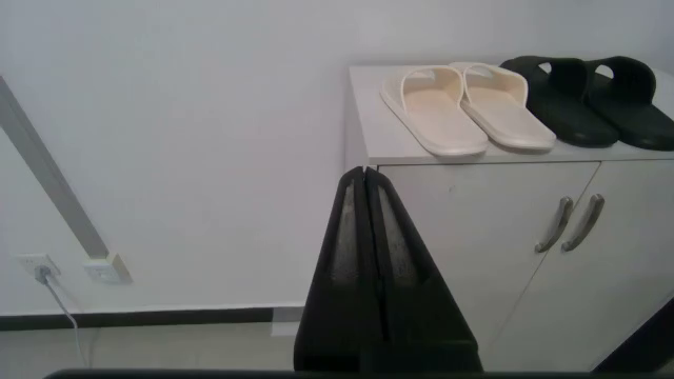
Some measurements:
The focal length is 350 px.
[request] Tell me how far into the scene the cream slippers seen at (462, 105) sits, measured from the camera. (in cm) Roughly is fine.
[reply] The range from the camera to the cream slippers seen at (462, 105) is 36 cm.
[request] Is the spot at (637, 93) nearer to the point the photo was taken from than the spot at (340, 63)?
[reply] yes
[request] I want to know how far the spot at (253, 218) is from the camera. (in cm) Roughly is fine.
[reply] The spot at (253, 218) sits 66 cm from the camera.
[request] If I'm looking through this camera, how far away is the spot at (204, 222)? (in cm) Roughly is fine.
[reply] The range from the camera to the spot at (204, 222) is 66 cm.
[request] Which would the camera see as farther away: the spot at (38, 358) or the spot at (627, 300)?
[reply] Measured from the camera, the farther of the spot at (38, 358) and the spot at (627, 300) is the spot at (38, 358).
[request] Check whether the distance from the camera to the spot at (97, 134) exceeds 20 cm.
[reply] yes
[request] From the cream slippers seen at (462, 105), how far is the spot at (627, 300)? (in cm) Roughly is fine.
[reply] In the real scene, the cream slippers seen at (462, 105) and the spot at (627, 300) are separated by 40 cm, point to point.
